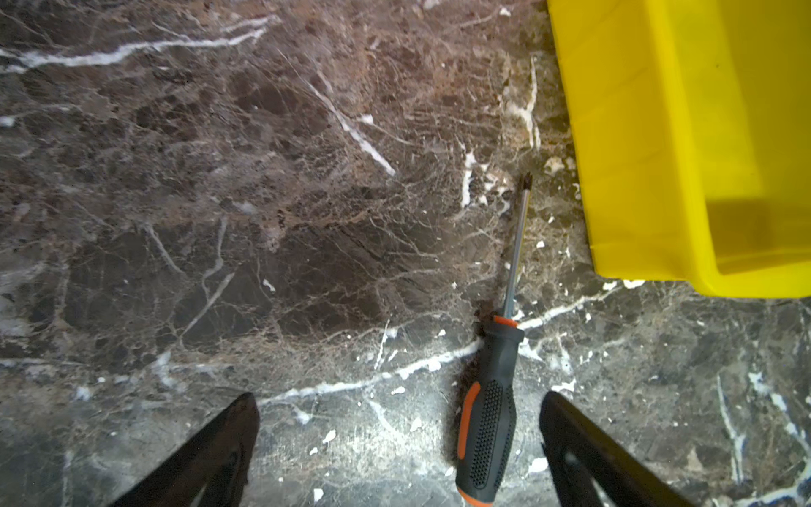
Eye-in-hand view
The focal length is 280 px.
Question: If the end effector should aim straight at the bin located at 627,153, what in-plane move is needed?
A: 5.5 inches to the left, then 2.3 inches down
B: 5.5 inches to the right, then 2.3 inches up
C: 5.5 inches to the left, then 2.3 inches up
D: 5.5 inches to the right, then 2.3 inches down
Answer: B

Question: If the end effector should aim straight at the screwdriver located at 489,421, what in-plane move is needed?
A: 2.1 inches to the right, then 2.7 inches down
B: 2.1 inches to the left, then 2.7 inches down
C: 2.1 inches to the right, then 2.7 inches up
D: 2.1 inches to the left, then 2.7 inches up
Answer: A

Question: How far ahead of the fingertips, along the approach axis, is the screwdriver located at 489,421?
A: 0.7 inches
B: 0.5 inches
C: 1.1 inches
D: 1.6 inches
Answer: D

